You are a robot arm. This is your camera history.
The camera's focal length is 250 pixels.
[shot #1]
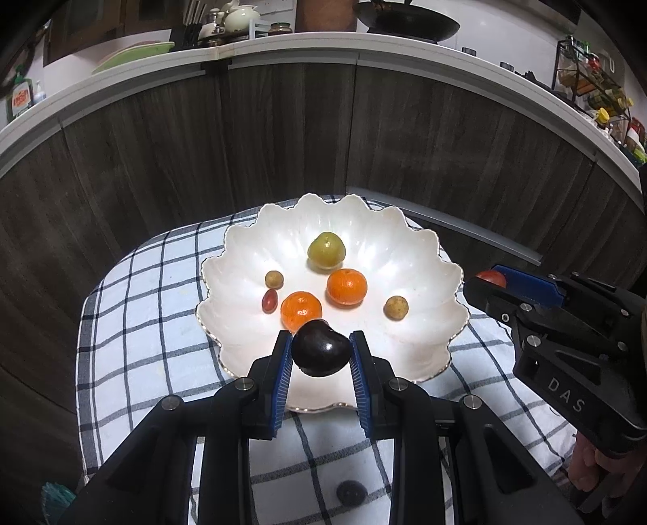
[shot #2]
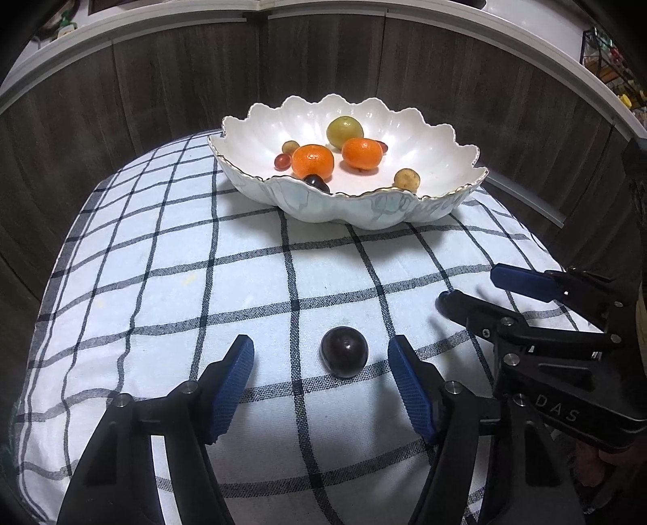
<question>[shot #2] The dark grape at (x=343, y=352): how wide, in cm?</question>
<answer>2.6</answer>
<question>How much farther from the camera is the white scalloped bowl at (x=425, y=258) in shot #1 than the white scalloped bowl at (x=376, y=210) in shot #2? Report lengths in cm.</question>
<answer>14.3</answer>
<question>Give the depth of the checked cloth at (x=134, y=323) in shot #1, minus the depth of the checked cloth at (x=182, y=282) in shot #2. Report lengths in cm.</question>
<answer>8.8</answer>
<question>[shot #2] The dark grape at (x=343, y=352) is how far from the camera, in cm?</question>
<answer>12.2</answer>
